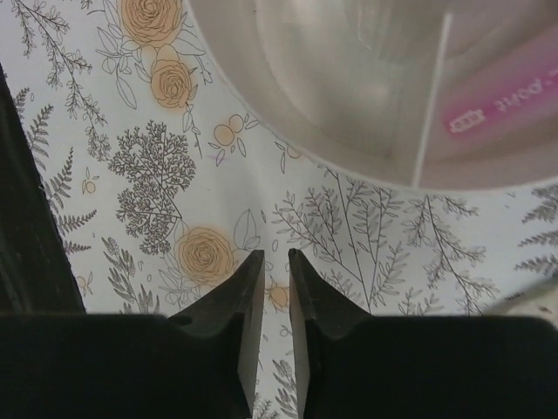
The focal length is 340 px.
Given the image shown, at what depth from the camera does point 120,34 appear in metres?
0.20

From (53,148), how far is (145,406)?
247 mm

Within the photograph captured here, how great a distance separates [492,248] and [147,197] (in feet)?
0.66

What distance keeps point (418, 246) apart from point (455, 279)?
1.08 inches

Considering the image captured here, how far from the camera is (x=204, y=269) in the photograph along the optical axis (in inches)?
8.71

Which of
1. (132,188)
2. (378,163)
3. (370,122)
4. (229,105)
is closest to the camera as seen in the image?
(378,163)

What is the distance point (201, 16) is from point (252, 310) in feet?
0.27

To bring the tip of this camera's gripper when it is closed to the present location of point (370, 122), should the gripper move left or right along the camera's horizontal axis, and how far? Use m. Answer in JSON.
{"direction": "right", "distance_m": 0.046}

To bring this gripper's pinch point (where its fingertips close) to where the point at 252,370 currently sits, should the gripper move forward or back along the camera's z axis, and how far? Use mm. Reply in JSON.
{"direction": "back", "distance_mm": 54}

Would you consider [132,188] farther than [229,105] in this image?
Yes

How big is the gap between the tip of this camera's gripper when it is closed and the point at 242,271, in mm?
37

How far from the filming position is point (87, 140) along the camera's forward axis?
0.716 ft

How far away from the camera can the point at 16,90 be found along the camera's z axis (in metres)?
0.22

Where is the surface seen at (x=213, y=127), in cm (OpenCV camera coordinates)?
(-3.8, -4.9, 19.7)

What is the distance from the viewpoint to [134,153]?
0.21 metres

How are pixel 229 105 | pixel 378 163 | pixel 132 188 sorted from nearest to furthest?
1. pixel 378 163
2. pixel 229 105
3. pixel 132 188

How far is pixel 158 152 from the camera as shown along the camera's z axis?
8.23 inches

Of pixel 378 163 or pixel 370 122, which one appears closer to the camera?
pixel 378 163

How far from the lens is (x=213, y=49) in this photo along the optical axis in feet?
0.30

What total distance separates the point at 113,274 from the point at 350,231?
0.547 ft

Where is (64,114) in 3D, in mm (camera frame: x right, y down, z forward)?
(-138, -63, 218)

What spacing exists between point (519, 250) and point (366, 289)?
81 mm

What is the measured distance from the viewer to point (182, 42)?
0.622ft

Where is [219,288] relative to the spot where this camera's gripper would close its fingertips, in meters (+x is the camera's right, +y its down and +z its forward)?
(-0.016, 0.002, -0.051)

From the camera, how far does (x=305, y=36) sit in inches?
6.61

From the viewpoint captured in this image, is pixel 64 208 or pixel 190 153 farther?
pixel 64 208

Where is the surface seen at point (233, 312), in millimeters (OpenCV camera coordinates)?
(-11, 23, 81)
